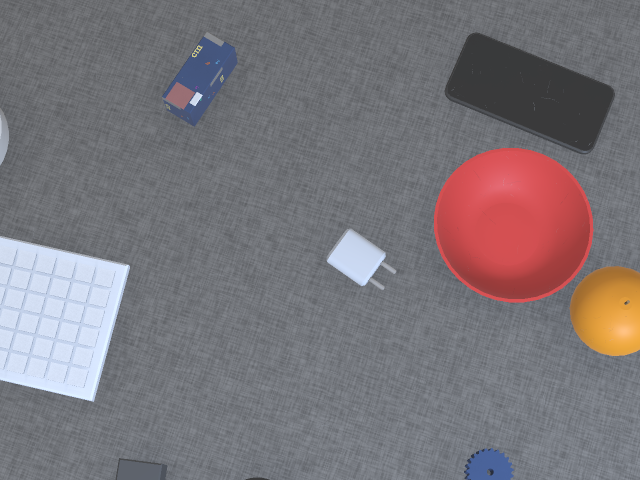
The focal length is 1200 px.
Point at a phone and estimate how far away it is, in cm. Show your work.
Location: (530, 93)
Edge pixels: (456, 62), (603, 123)
Size in the image = sqrt((603 - 456)**2 + (123 - 62)**2) = 159 px
Physical size ~ 15.3 cm
Distance = focal length * physical size / size in the image = 1200 * 15.3 / 159 = 115.5 cm
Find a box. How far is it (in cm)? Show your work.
Location: (200, 78)
Edge pixels: (176, 115), (225, 42)
Size in the image = sqrt((225 - 176)**2 + (115 - 42)**2) = 88 px
Physical size ~ 8.4 cm
Distance = focal length * physical size / size in the image = 1200 * 8.4 / 88 = 114.5 cm
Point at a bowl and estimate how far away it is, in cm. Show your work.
Location: (513, 225)
Edge pixels: (434, 225), (592, 225)
Size in the image = 592 - 434 = 158 px
Physical size ~ 14.5 cm
Distance = focal length * physical size / size in the image = 1200 * 14.5 / 158 = 110.1 cm
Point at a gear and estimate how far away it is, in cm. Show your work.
Location: (490, 464)
Edge pixels: (466, 464), (511, 464)
Size in the image = 511 - 466 = 45 px
Physical size ~ 4.0 cm
Distance = focal length * physical size / size in the image = 1200 * 4.0 / 45 = 106.7 cm
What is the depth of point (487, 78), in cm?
116.6
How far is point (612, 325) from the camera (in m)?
1.05
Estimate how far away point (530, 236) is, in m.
1.14
